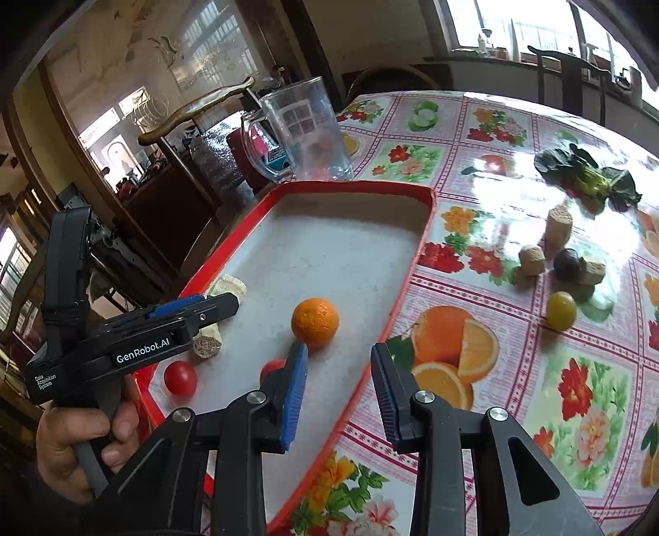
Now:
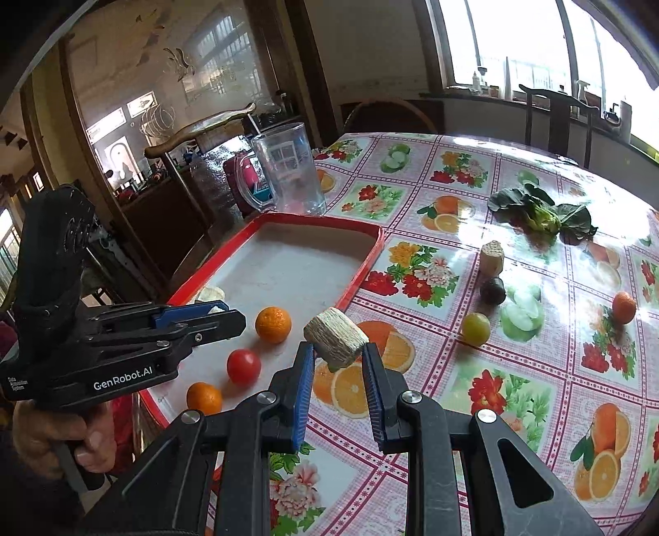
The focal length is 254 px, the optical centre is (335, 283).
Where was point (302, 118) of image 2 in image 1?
hidden
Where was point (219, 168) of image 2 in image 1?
[222, 146]
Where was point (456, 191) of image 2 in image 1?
[498, 150]
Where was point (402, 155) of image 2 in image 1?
[430, 112]
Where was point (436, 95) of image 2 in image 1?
[441, 59]
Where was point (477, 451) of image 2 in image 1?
on the gripper
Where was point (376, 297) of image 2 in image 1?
[439, 275]
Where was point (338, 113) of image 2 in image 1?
[341, 83]
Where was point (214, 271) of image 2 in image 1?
[228, 257]
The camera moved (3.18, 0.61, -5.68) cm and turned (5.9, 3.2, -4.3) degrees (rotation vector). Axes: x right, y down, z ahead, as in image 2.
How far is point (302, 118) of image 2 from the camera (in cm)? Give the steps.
In image 1: hidden, so can't triangulate
Depth ~ 139.9 cm
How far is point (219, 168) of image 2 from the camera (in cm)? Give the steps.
In image 1: (222, 146)
Lens distortion: too large to triangulate
Depth ~ 67.2 cm
